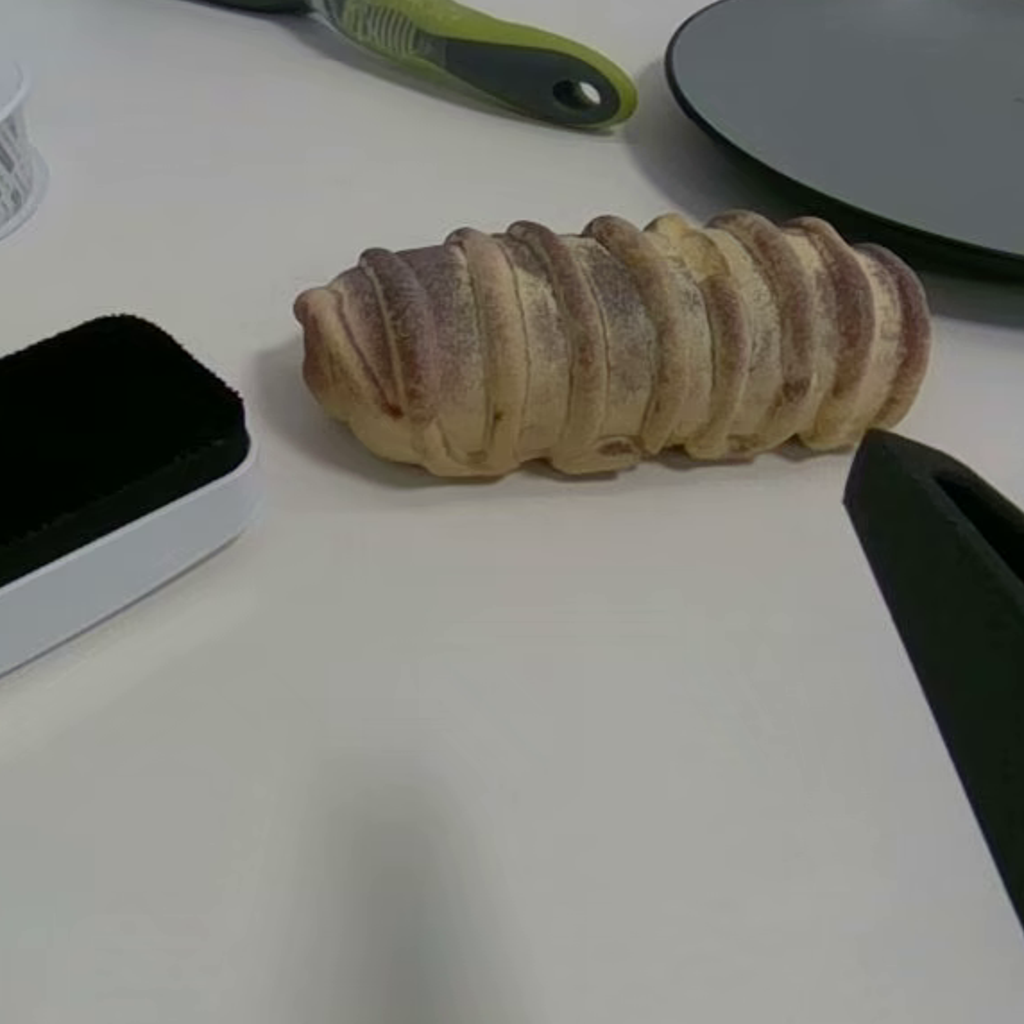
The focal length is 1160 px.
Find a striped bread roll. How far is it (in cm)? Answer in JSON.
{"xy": [589, 349], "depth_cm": 24.8}
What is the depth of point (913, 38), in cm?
44.5
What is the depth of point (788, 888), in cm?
19.5
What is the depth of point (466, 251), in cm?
26.1
